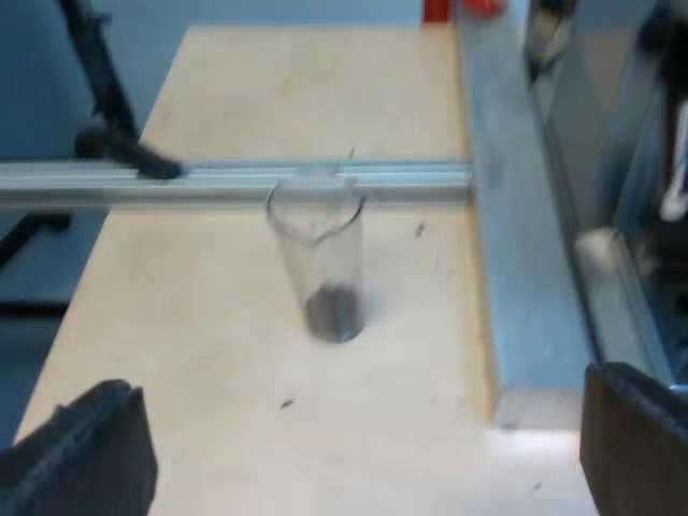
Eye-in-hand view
The aluminium rail at column 215, row 181 and the metal beam at column 506, row 215: which of them is farther from the lens? aluminium rail
Judge whether the pale wooden table at column 215, row 323 lies more than 0.76 metres away from the camera. (yes/no) No.
Give me the range from the camera to the spot at pixel column 392, row 317. Measure in meters. 0.429
Distance from the spot at pixel column 646, row 52 to the metal beam at column 506, row 215? Measure in meters. 0.130
Given the spot at pixel column 354, row 454 and the spot at pixel column 375, row 167, return the one farther from the camera. spot at pixel column 375, row 167
The aluminium rail at column 215, row 181 is how far from the pale wooden table at column 215, row 323? Measure in meters. 0.114
Does the spot at pixel column 524, row 499 sit beyond the 0.8 metres mark from the camera? (yes/no) No.
